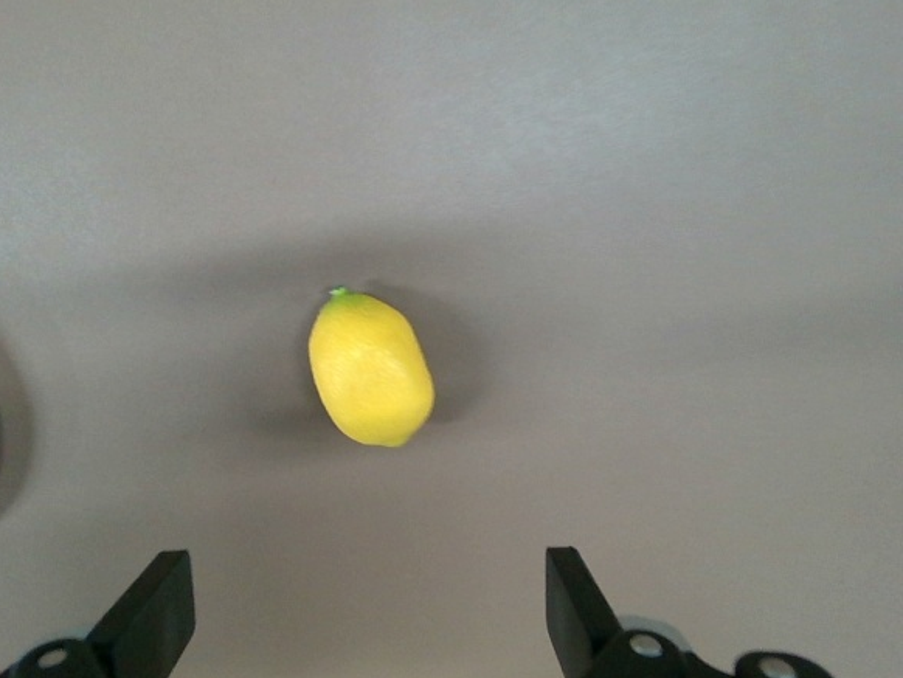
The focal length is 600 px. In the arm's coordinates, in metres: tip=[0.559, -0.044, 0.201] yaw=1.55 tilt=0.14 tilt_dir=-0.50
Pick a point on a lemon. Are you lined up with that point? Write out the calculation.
Lemon: pixel (373, 380)
Spot straight below the gripper: (405, 384)
Error right in the picture ~ -0.016 m
Error up in the picture ~ 0.003 m
Picture right, in the arm's axes = (cos(yaw), sin(yaw)) = (cos(1.55), sin(1.55)) = (0.021, 1.000)
Picture up, in the arm's axes = (-sin(yaw), cos(yaw)) = (-1.000, 0.021)
Move = error right * picture right + error up * picture up = -0.016 * (0.021, 1.000) + 0.003 * (-1.000, 0.021) = (-0.003, -0.016) m
New position = tip + move = (0.559, -0.044) + (-0.003, -0.016) = (0.556, -0.060) m
Distance to move = sqrt((-0.003)**2 + (-0.016)**2) = 0.016 m
Lined up (within 0.02 m)? 0.016 < 0.02, so yes
